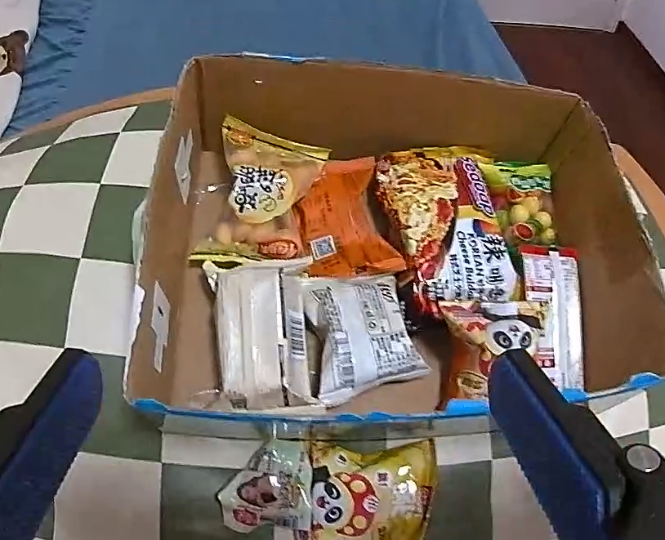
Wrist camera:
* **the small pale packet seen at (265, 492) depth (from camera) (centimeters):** 29.4
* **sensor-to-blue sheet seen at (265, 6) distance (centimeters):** 106.2
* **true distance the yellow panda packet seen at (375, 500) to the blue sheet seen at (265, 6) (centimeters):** 110.4
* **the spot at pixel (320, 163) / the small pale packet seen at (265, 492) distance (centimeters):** 23.9
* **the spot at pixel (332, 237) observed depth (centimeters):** 35.1
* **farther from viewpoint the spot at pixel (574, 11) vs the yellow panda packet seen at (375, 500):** spot at pixel (574, 11)
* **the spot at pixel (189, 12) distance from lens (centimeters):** 101.6
